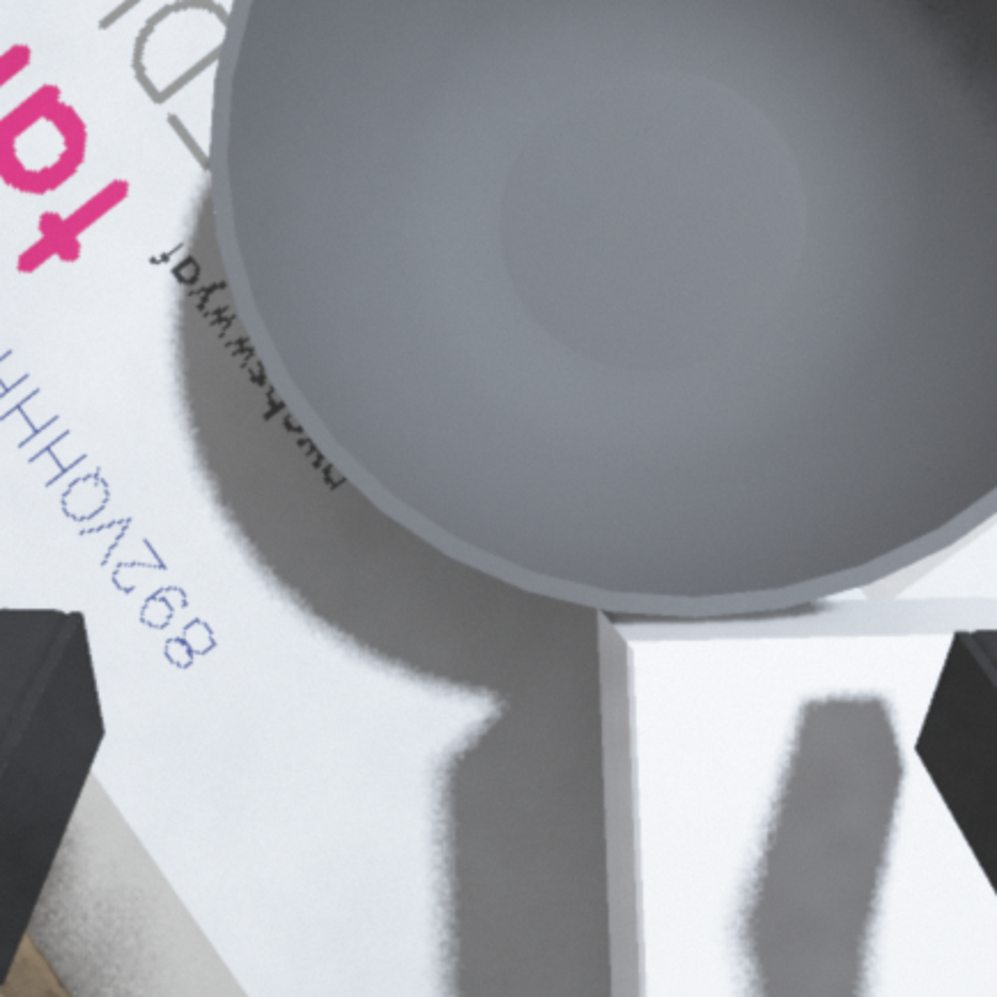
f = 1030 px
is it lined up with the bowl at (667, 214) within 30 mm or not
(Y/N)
N

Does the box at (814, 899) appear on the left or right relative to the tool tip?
right

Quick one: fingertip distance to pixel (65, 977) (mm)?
about 153 mm

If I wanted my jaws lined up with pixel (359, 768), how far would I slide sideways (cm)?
2.4 cm to the left

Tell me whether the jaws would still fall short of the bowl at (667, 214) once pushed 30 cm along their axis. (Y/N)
N

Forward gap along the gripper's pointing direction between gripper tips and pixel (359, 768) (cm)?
about 6.7 cm

